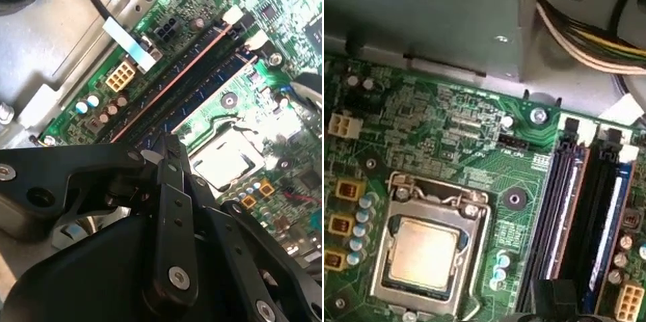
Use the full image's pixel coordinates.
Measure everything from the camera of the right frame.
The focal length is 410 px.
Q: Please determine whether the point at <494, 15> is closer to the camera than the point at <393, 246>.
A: Yes
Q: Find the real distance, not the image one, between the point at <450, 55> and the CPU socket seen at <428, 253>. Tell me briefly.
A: Around 3.8 inches, point to point.
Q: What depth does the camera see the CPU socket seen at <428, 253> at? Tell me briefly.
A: Maybe 8.1 inches.
